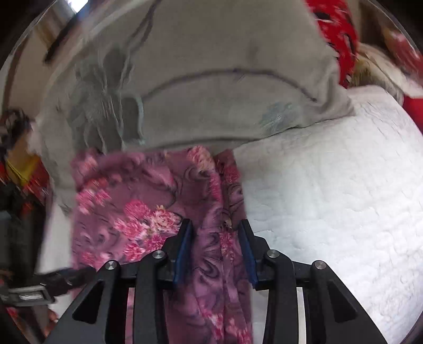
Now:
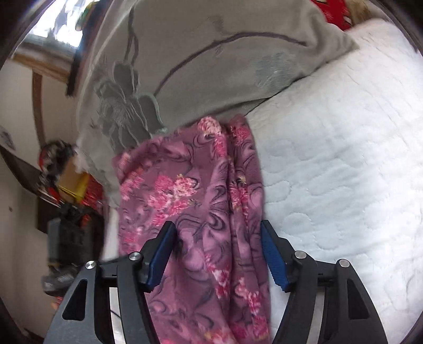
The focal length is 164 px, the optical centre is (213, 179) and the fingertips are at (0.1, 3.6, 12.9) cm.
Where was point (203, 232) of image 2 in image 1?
[193, 276]
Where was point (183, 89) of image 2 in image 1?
[179, 105]
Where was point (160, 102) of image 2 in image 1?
[147, 109]
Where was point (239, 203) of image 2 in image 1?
[227, 249]
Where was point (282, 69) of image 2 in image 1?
[285, 117]
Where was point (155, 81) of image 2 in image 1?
[150, 83]
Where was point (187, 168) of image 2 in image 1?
[169, 201]
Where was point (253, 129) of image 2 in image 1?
[239, 168]
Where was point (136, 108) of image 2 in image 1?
[115, 106]
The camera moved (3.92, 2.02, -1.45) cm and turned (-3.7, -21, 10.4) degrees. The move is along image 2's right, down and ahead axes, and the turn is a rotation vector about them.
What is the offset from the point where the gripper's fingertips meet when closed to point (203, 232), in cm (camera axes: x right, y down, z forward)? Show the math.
Same point in image 1: (193, 276)
Lens distortion: large, but it has little effect on this depth
Without the rotation = (193, 276) rotated by (3.7, 21, -10.4) degrees = (271, 262)
Parallax in x = 271 - 203 = 68 px
Pixels from centre = 271 - 213 = 58 px
Depth = (focal length * move right - pixels from centre * move ahead) / parallax = (164 * 3.92 - 58 * (-1.45)) / 68 = (642.88 - (-84.1)) / 68 = 726.98 / 68 = 10.7 cm
Right of the camera = (x - centre x) * depth / focal length = (203 - 213) * 10.7 / 164 = -0.7 cm
Down from the camera = (y - centre y) * depth / focal length = (232 - 179) * 10.7 / 164 = 3.5 cm
From the fingertips = (right, down, depth) - fingertips = (-0.7, 3.5, 10.7) - (0.1, 3.6, 12.9) = (-0.8, -0.1, -2.2) cm
Between the fingers? yes
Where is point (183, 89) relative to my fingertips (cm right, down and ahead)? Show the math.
Same point in image 1: (179, 105)
Lens distortion: large, but it has little effect on this depth
Without the rotation = (179, 105) rotated by (3.7, 21, -10.4) degrees = (225, 96)
Parallax in x = 225 - 183 = 42 px
Pixels from centre = 225 - 213 = 12 px
Depth = (focal length * move right - pixels from centre * move ahead) / parallax = (164 * 3.92 - 12 * (-1.45)) / 42 = (642.88 - (-17.4)) / 42 = 660.28 / 42 = 15.7 cm
Right of the camera ~ -3.3 cm
Down from the camera ~ -9.9 cm
From the fingertips = (right, down, depth) - fingertips = (-3.3, -9.9, 15.7) - (0.1, 3.6, 12.9) = (-3.4, -13.5, 2.8) cm
Between the fingers? no
